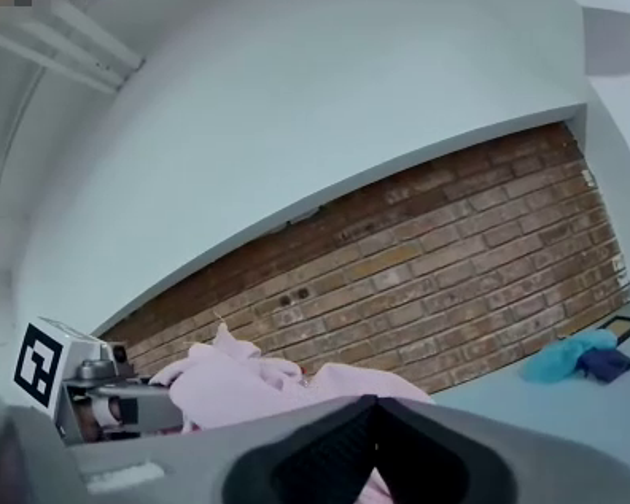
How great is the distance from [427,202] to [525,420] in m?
0.627

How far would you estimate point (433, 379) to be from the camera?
1.974 feet

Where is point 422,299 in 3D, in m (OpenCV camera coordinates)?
(0.311, 0.138, 0.644)

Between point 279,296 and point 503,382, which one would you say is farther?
point 279,296

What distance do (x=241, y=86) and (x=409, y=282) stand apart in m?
0.888

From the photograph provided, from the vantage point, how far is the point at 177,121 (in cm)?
90.9

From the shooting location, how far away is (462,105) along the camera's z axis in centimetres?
53.0

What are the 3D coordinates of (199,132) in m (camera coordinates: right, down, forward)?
(-0.431, -0.433, 0.844)

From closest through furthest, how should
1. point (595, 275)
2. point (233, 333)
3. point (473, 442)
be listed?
point (473, 442)
point (595, 275)
point (233, 333)

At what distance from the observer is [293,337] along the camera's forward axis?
2.563ft

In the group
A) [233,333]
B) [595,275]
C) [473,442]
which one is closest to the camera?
[473,442]

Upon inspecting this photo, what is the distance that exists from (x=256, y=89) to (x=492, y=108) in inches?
29.05

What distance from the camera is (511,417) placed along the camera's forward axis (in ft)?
1.082

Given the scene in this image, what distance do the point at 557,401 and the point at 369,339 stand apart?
0.525 meters

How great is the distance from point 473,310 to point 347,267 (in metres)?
0.405

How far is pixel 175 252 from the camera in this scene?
82.6cm

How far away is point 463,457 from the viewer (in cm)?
4.6

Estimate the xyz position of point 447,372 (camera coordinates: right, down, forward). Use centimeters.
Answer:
(38.6, 36.3, 58.8)

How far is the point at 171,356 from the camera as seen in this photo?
3.261 ft

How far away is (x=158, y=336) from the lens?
3.387 ft

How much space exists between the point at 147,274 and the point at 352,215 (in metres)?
0.800

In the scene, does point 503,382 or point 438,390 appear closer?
point 503,382
